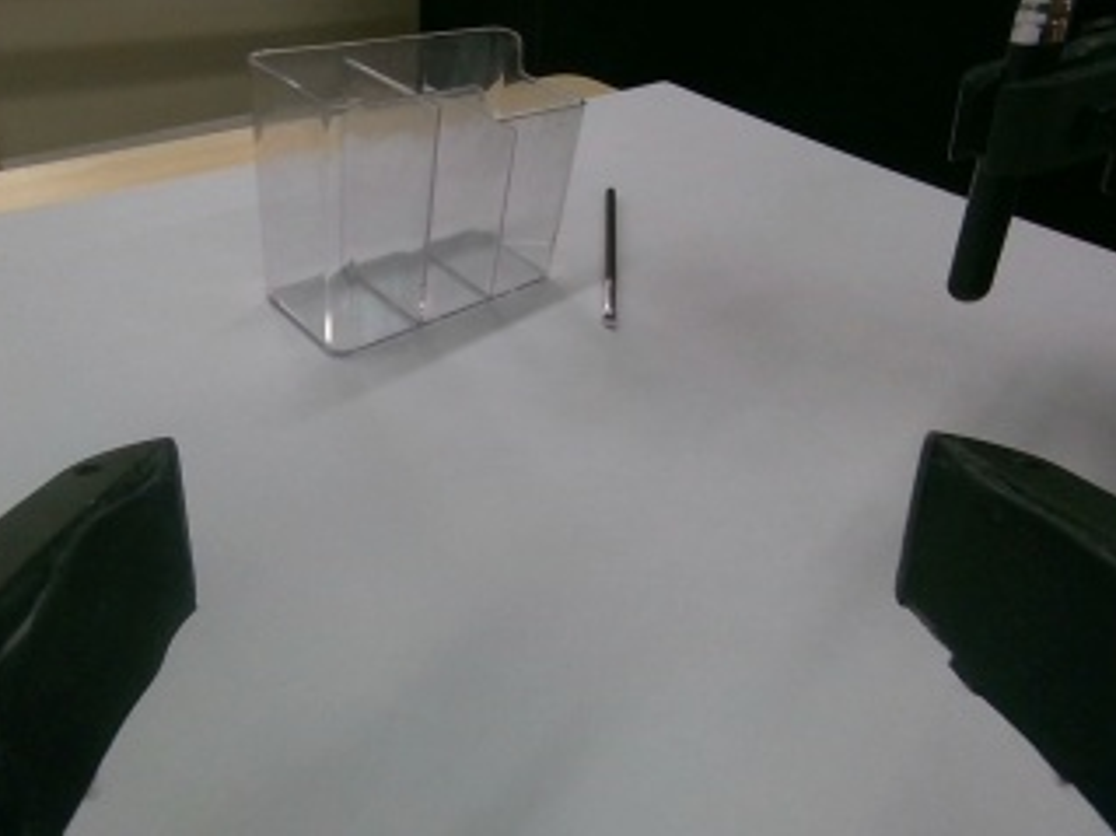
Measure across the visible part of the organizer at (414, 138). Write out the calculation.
True size: about 13.0 cm
Edges: (261, 205), (568, 174)
Apparent size = sqrt((568 - 261)^2 + (205 - 174)^2) = 309 px
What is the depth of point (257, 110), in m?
0.277
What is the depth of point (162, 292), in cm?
32.6
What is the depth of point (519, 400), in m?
0.297
